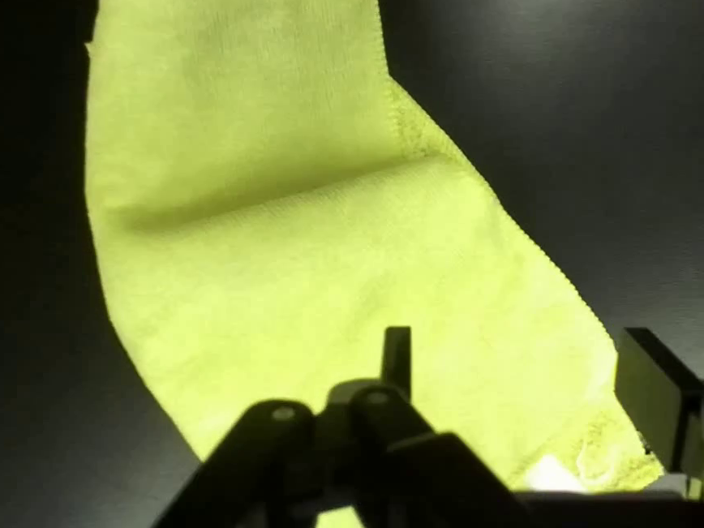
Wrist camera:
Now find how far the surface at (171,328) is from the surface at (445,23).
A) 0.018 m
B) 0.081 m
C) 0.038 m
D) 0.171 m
D) 0.171 m
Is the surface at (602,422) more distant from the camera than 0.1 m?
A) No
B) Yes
B) Yes
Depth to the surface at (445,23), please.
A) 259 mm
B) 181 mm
A) 259 mm
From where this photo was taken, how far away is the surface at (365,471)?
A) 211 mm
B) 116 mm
B) 116 mm
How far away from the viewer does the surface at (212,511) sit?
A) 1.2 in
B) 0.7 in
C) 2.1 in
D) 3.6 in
D) 3.6 in
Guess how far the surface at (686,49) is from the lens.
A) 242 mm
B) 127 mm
A) 242 mm
